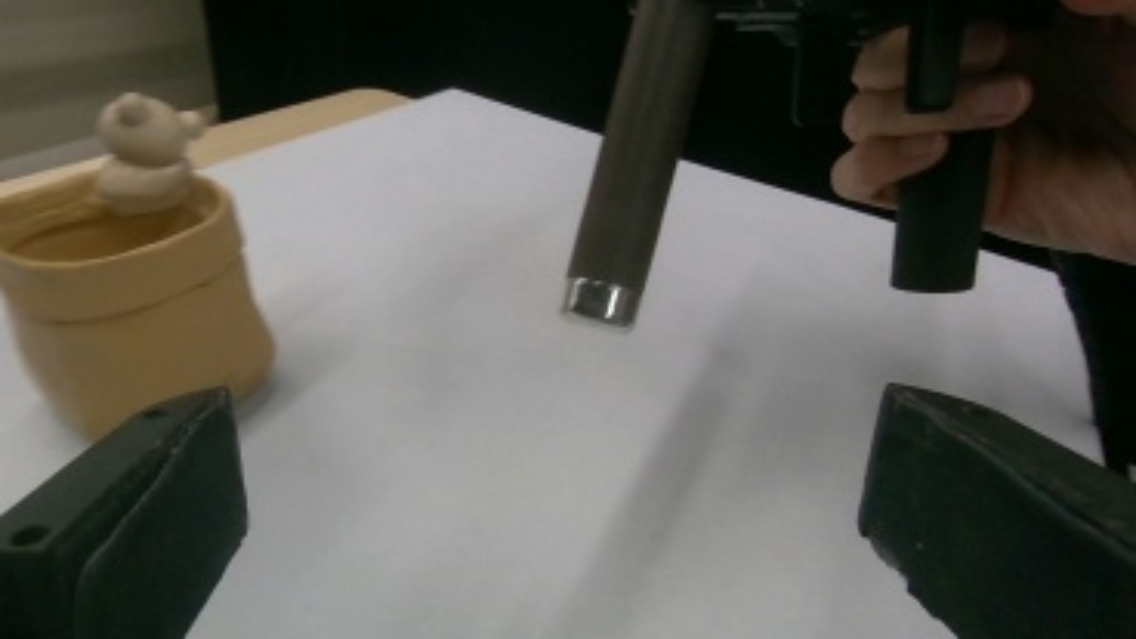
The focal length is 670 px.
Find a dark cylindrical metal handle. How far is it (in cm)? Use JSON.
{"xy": [665, 54], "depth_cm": 15.0}
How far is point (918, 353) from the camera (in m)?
0.344
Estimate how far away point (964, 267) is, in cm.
20.9
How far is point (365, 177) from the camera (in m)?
0.435
